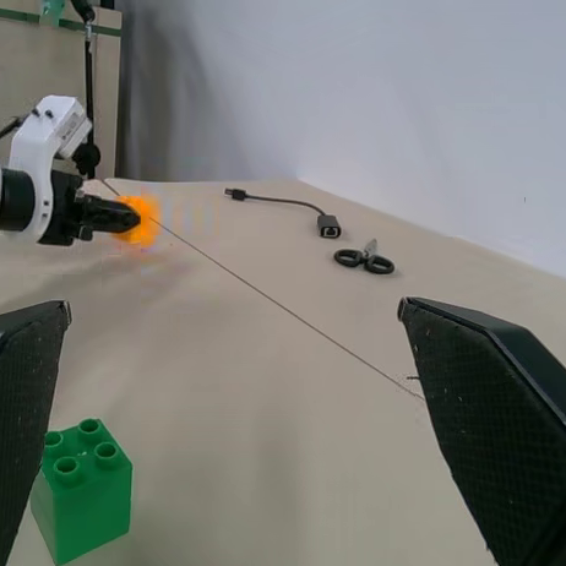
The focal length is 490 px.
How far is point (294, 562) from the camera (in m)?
0.196
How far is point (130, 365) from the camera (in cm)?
31.2
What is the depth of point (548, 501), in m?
0.061
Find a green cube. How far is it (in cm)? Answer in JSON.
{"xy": [81, 489], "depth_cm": 17.5}
